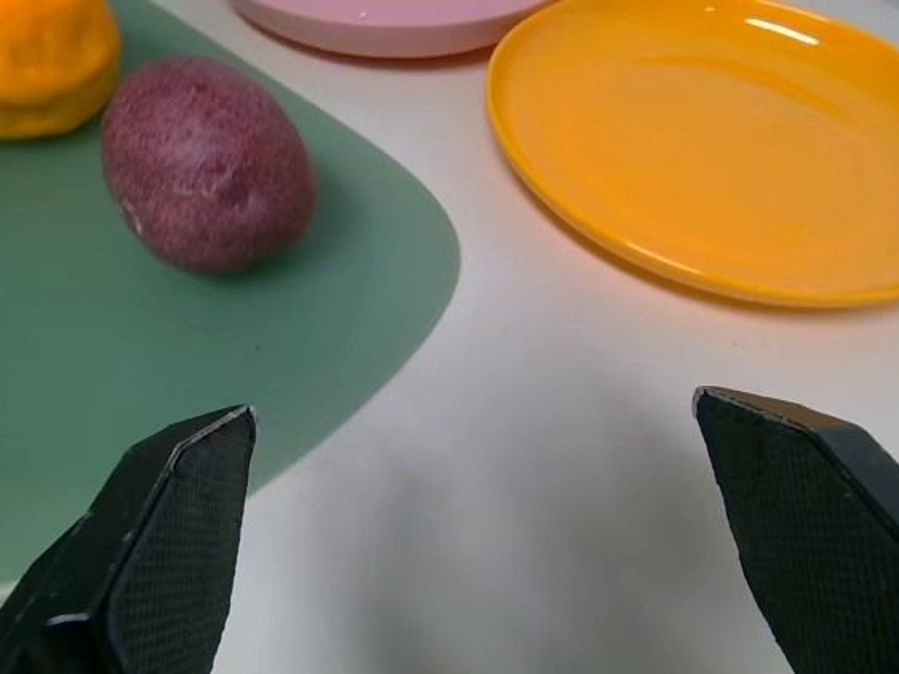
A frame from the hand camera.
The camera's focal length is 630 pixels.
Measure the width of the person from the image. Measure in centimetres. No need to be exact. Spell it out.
No person in view.
Find a yellow plate and give the pixel.
(709, 151)
Tell me the width of the purple ball in the real world. Measure in centimetres. No need to be exact. Spell it out.
Five centimetres.
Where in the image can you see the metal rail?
Metal rail not found.
